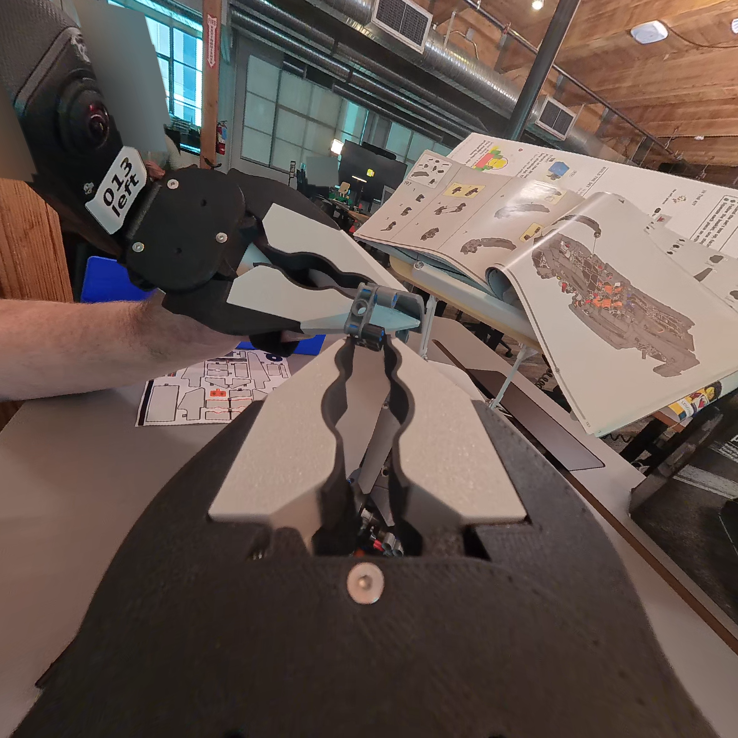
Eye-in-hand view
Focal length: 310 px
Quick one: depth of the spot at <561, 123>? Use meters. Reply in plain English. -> The camera is separated from the spot at <561, 123> by 4.594 meters.
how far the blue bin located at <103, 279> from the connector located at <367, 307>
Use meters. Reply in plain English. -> In the real scene, the blue bin located at <103, 279> and the connector located at <367, 307> are separated by 0.361 meters, point to point.
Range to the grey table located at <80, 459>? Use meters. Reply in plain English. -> The distance between the lens and the grey table located at <80, 459> is 0.248 meters.
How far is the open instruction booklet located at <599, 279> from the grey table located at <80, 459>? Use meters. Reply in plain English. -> The grey table located at <80, 459> lies at a distance from the open instruction booklet located at <599, 279> of about 0.518 meters.
